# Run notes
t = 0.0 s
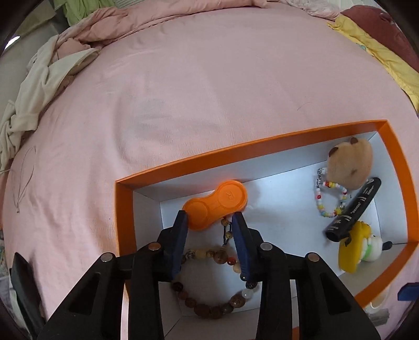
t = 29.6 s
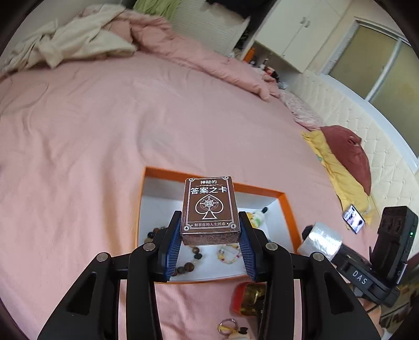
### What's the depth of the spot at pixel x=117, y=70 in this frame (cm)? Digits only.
38.0

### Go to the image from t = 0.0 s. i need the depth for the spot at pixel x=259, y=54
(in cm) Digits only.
24.7

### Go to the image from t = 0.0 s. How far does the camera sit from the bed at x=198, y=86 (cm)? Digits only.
23.3

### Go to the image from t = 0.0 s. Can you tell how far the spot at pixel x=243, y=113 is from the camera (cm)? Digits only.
20.3

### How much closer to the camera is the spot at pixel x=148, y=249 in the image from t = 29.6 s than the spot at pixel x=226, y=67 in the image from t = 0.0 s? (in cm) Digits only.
17.3

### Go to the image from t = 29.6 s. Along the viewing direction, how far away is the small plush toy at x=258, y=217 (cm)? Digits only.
28.1

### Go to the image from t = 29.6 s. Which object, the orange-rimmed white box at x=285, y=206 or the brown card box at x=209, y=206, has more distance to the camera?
orange-rimmed white box

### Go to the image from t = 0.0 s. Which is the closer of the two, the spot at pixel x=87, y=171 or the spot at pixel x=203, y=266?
spot at pixel x=203, y=266

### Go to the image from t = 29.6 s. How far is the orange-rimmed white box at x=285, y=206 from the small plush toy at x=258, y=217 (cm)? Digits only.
5.4

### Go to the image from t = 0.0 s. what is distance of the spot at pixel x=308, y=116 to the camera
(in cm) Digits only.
18.4

